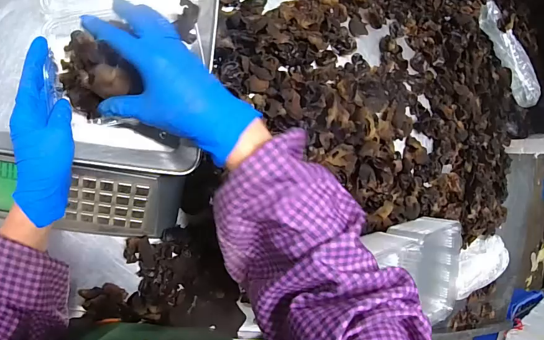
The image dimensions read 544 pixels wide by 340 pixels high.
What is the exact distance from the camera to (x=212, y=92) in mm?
318

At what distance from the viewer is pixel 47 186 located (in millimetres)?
293

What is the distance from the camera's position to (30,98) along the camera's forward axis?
0.981 feet

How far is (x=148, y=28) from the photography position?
323 mm

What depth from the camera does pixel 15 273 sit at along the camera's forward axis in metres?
0.27

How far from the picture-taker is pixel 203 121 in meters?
0.32

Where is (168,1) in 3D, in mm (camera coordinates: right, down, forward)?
(-112, -199, 407)

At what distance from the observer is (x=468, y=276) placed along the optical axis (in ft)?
2.31

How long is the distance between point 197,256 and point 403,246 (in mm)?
299

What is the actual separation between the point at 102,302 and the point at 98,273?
43 millimetres

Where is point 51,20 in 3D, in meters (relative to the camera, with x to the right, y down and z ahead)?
(-0.244, -0.178, 0.363)

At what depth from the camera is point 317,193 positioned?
0.35m

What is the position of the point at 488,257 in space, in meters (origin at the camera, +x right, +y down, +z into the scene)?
(0.485, 0.181, 0.719)

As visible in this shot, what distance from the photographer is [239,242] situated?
37.3 centimetres
